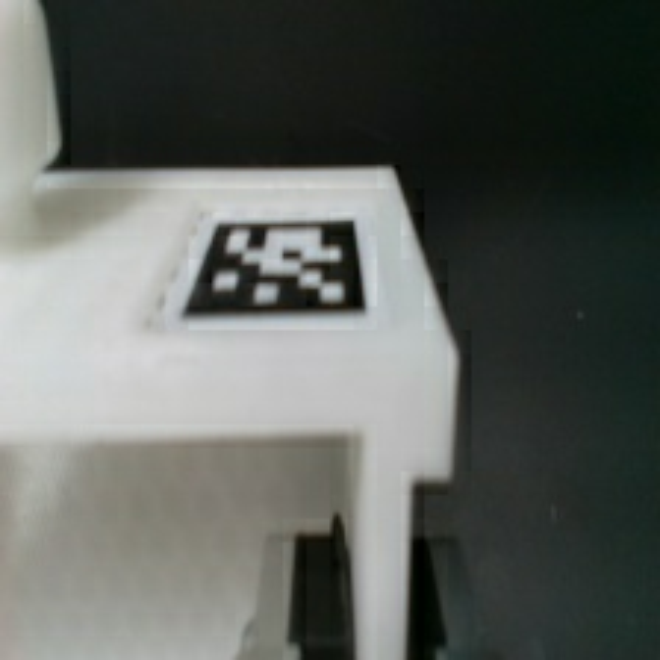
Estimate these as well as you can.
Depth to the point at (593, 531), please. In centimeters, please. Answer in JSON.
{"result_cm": 12}
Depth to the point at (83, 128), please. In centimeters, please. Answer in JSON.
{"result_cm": 10}
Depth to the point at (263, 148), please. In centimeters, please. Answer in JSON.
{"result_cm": 10}
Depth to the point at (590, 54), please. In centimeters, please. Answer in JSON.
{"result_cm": 9}
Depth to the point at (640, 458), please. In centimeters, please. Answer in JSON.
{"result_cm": 11}
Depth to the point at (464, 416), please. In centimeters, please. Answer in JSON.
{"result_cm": 11}
